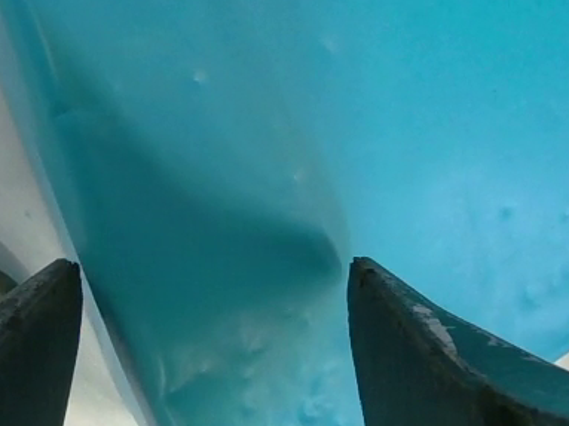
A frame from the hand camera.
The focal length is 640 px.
> distance camera the surface at x=76, y=266
approximately 13.6 cm
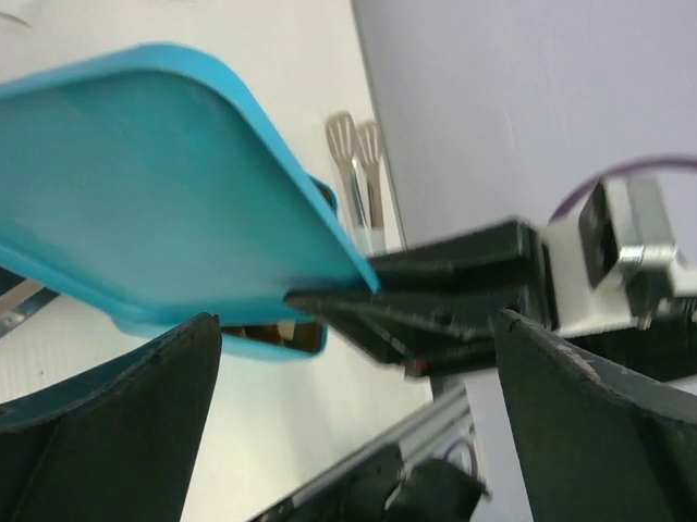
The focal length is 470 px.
> distance camera the surface at x=391, y=346
approximately 26.9 cm
